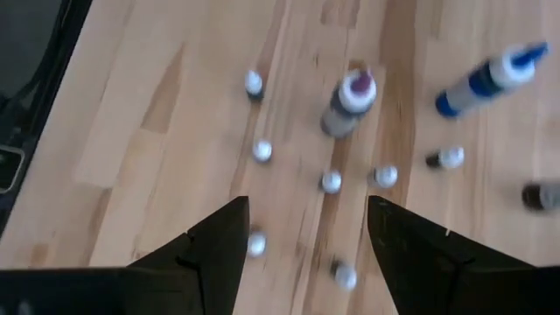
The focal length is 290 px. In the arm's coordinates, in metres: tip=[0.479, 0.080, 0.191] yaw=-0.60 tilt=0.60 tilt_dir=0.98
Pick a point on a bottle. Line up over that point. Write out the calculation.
Bottle: pixel (506, 71)
Going straight down, the gripper lands at: (297, 221)
Error right in the image ≈ 0.171 m
Error up in the image ≈ 0.120 m
Image right, in the arm's axes = (cos(yaw), sin(yaw)) = (cos(-0.60), sin(-0.60)) = (0.825, -0.565)
Image up, in the arm's axes = (-sin(yaw), cos(yaw)) = (0.565, 0.825)
Move = error right × image right + error up × image up = 0.171 × (0.825, -0.565) + 0.120 × (0.565, 0.825) = (0.209, 0.002) m
Target = tip + move = (0.479, 0.080) + (0.209, 0.002) = (0.688, 0.082) m
Length of the move = √(0.209² + 0.002²) = 0.209 m
Already lined up (within 0.02 m)? 0.209 ≥ 0.02, so no
